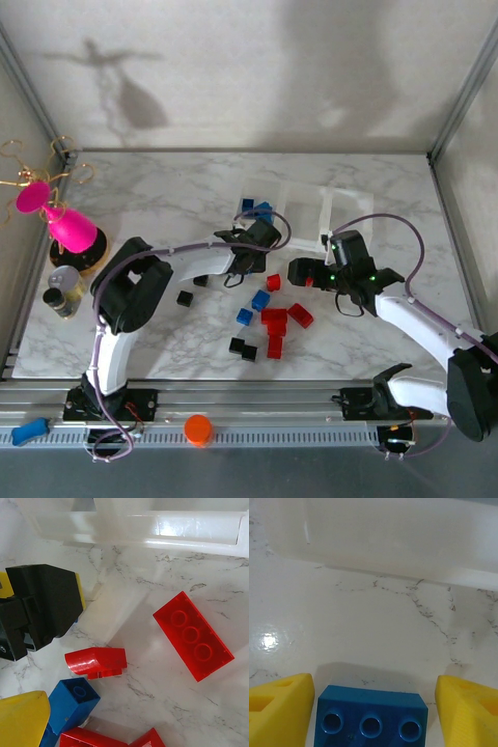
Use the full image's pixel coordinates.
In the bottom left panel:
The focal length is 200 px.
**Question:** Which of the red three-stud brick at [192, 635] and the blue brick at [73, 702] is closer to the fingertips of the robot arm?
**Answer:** The red three-stud brick is the nearer one.

